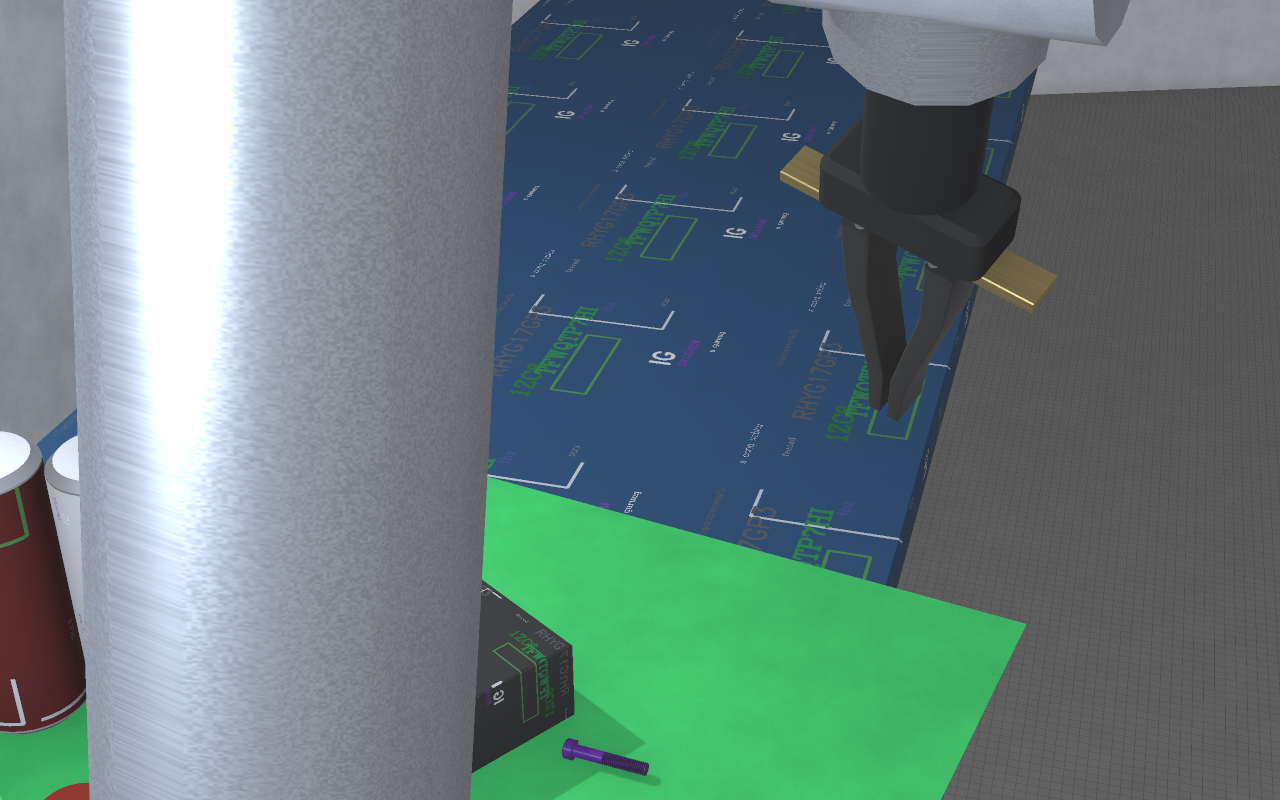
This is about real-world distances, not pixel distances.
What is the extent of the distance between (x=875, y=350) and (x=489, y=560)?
0.845 feet

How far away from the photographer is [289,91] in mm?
273

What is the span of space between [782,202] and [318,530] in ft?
3.336

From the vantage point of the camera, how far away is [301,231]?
282 mm

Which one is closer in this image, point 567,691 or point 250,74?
point 250,74

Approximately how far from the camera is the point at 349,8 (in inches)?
10.71

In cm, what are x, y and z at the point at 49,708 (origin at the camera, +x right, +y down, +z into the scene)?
(-26.6, 13.9, 77.0)

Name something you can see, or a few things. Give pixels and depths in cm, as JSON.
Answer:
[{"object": "bolt", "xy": [602, 757], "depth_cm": 75.0}]

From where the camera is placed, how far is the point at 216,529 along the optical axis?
0.299m

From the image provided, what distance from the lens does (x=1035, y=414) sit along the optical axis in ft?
9.244

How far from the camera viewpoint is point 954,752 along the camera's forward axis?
0.760 m

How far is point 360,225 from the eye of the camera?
0.285 metres

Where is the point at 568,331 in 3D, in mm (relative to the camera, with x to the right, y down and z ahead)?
(-47, -45, 1112)

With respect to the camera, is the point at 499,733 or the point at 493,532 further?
the point at 493,532

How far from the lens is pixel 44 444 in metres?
0.995

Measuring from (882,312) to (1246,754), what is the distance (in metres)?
1.593

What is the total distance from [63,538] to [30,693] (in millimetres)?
82

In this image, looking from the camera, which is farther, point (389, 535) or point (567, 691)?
point (567, 691)
